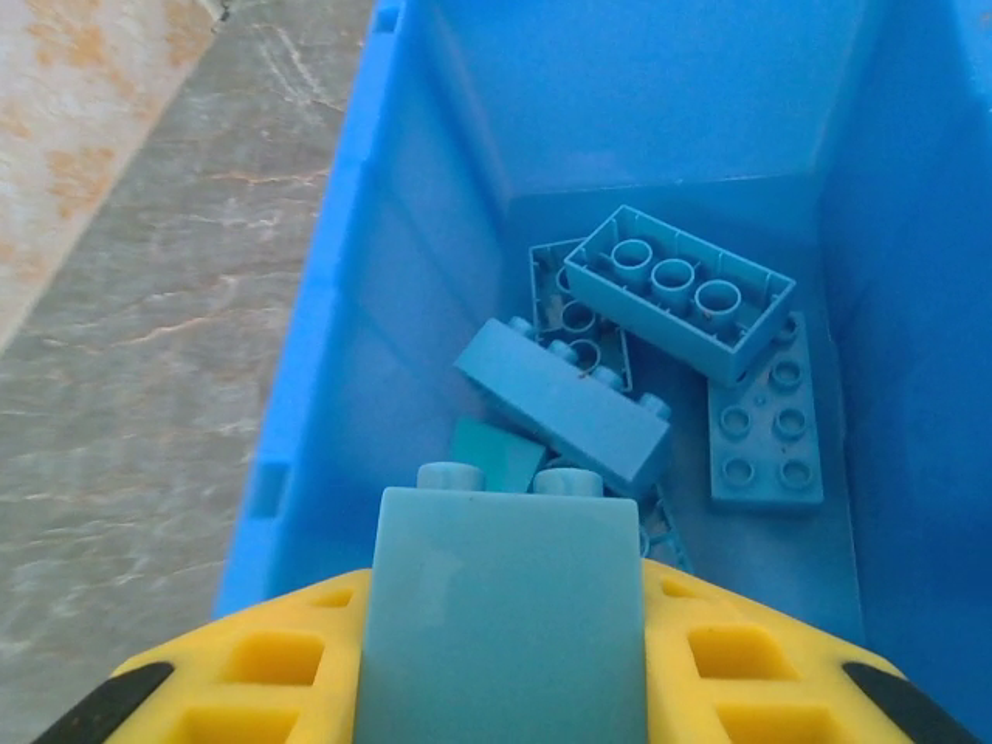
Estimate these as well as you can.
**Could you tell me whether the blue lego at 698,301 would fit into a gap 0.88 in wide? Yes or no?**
no

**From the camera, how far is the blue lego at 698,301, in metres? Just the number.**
0.180

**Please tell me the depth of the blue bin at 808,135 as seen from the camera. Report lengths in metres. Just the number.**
0.223

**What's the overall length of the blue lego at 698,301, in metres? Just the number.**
0.065

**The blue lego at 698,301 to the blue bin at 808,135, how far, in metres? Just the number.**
0.096

